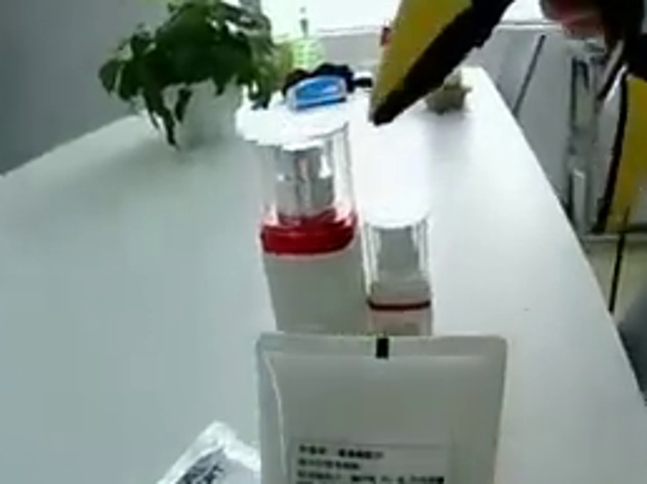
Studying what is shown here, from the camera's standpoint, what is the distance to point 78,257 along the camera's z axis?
1.866 ft

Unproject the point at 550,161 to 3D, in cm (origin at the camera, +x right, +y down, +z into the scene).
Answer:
(102.2, -37.6, 223.7)

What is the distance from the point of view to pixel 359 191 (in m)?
0.640

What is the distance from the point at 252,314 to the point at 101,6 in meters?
2.687

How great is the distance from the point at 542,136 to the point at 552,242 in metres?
1.965

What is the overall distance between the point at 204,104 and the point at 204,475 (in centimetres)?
84.9

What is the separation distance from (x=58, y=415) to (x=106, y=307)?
146mm

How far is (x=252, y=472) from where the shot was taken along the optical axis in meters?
0.252

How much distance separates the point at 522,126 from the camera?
221.4 centimetres

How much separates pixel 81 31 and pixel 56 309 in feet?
8.613

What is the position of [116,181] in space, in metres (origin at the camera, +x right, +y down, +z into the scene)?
(-0.357, -0.105, 0.862)

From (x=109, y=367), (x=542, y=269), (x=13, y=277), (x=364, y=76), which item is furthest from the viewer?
(x=364, y=76)

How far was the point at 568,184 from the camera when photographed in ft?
7.311

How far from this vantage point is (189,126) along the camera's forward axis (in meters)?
1.003

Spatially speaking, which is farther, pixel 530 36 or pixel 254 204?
pixel 530 36

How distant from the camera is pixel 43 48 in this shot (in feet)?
8.446

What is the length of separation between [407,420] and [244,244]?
436 millimetres

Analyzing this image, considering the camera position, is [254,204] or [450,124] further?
[450,124]

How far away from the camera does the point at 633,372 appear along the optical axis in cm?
29.7

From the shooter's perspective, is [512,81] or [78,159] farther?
[512,81]

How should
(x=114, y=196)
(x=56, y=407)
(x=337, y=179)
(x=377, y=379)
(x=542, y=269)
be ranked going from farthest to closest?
(x=114, y=196)
(x=542, y=269)
(x=56, y=407)
(x=337, y=179)
(x=377, y=379)

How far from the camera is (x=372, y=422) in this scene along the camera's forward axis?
114 millimetres

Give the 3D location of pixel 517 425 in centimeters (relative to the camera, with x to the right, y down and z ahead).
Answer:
(10.4, 9.9, 26.2)
